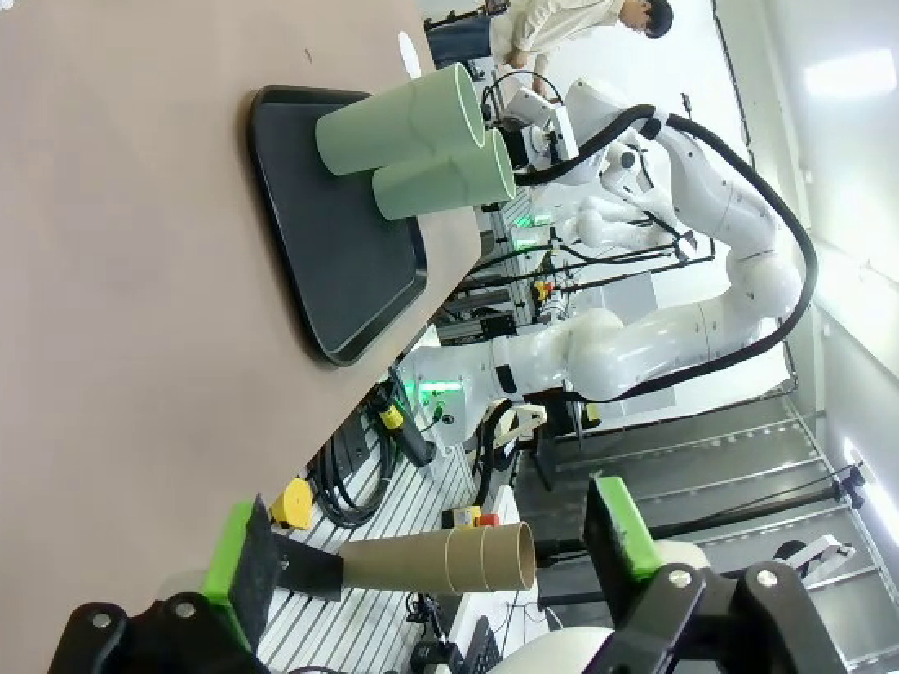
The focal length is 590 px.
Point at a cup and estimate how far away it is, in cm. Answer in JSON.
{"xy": [425, 118], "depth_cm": 52.2}
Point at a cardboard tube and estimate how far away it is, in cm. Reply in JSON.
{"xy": [508, 552], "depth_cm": 64.0}
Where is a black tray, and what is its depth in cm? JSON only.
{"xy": [356, 265], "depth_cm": 62.6}
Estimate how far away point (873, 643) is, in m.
2.403
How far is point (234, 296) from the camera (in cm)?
40.8
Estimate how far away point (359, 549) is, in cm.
70.5
